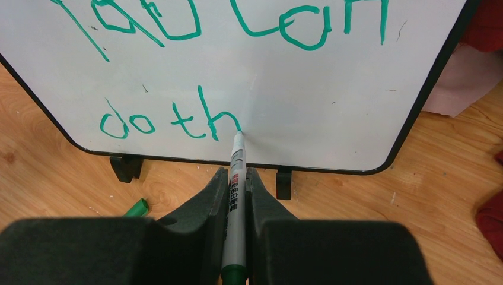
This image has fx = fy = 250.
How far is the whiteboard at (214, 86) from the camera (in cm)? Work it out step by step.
Real size ~ 30.4 cm
Opposite edges: (24, 86), (432, 86)
Apparent size = 432 - 24 = 408 px
Depth = focal length * real size / apparent size = 250 * 30.4 / 408 = 18.6 cm
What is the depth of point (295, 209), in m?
0.24
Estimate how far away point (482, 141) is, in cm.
23.5
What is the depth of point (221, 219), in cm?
7.7
